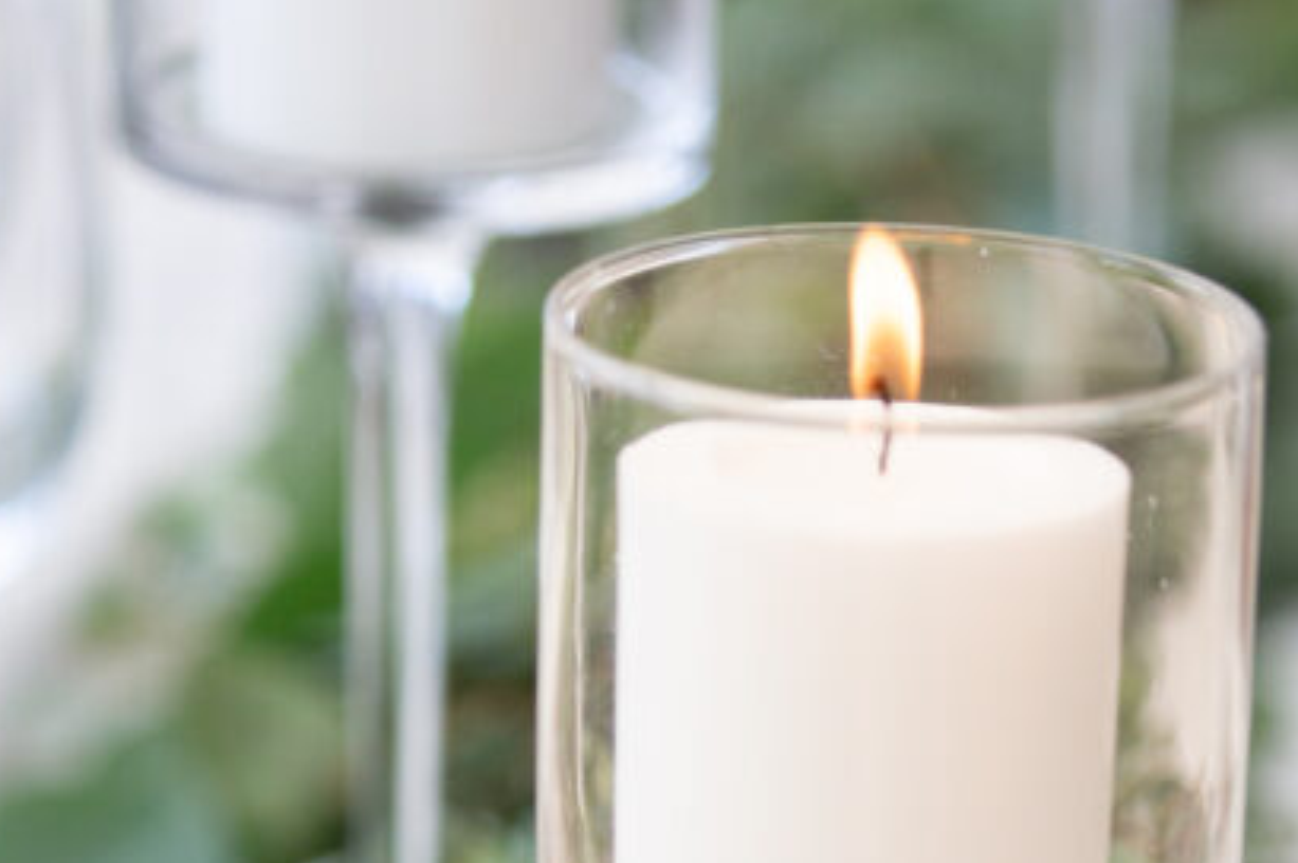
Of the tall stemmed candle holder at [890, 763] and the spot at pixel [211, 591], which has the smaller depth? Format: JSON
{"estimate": "tall stemmed candle holder at [890, 763]"}
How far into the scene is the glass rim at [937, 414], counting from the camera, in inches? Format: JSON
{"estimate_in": 30.2}
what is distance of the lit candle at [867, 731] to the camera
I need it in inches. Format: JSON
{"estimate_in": 29.8}
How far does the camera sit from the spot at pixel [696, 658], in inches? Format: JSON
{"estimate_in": 30.0}
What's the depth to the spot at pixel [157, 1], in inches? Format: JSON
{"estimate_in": 42.3}
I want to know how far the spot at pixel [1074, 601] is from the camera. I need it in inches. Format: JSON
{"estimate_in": 29.9}
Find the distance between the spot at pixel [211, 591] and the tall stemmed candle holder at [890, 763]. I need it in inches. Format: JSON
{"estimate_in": 24.9}
